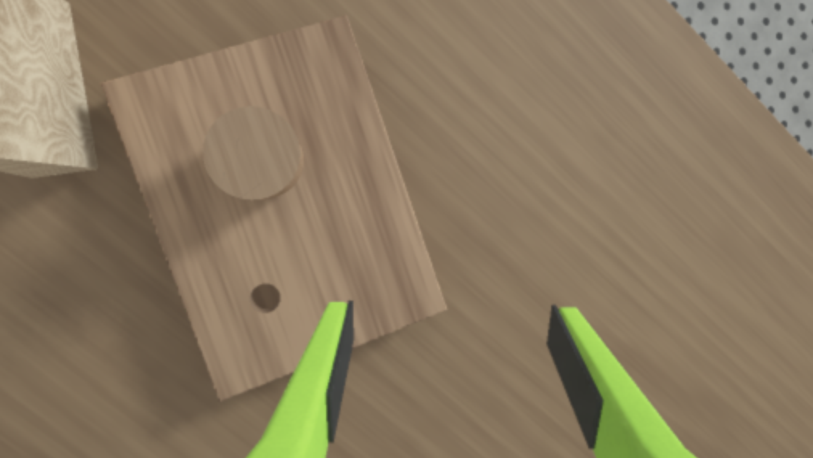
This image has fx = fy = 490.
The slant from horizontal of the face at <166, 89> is 0°.
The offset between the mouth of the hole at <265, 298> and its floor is 6mm.
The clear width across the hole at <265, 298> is 10mm.
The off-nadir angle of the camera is 11°.
